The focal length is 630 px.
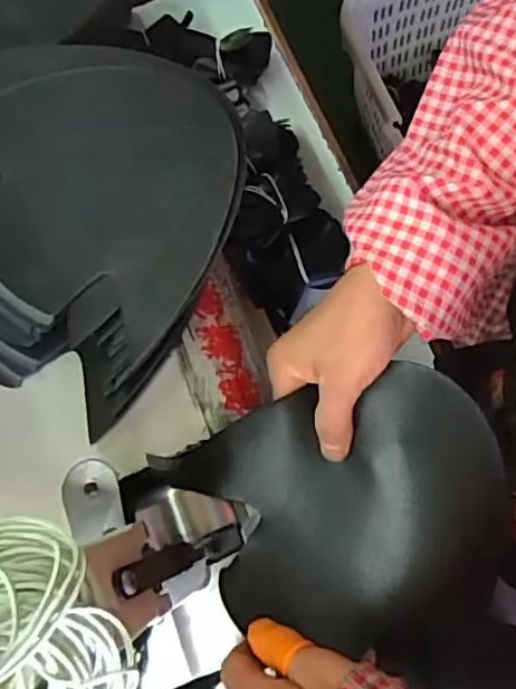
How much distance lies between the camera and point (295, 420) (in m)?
0.38

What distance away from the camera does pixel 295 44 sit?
1676mm

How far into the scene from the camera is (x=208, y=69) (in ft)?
1.82

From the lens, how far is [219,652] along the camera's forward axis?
383 millimetres

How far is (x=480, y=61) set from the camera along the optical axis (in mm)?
335

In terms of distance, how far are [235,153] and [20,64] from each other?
14.8 cm

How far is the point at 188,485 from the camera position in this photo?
398mm

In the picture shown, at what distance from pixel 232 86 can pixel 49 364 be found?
30.2cm

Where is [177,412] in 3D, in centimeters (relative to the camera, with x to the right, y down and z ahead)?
(-4.9, 3.9, 40.2)

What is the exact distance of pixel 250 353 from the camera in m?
0.42

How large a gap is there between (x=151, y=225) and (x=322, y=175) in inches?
9.38

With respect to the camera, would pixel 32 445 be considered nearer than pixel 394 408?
No

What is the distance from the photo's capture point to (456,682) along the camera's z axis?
506mm

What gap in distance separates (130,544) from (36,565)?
4.38 inches

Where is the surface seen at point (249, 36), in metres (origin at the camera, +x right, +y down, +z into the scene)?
(-0.008, -0.280, 0.547)

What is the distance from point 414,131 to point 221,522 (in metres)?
0.27

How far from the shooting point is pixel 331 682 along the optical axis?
0.992ft

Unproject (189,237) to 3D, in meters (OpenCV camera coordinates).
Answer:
(-0.040, -0.066, 0.377)

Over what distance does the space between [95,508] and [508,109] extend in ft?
1.08

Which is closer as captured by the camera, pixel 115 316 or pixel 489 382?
pixel 115 316
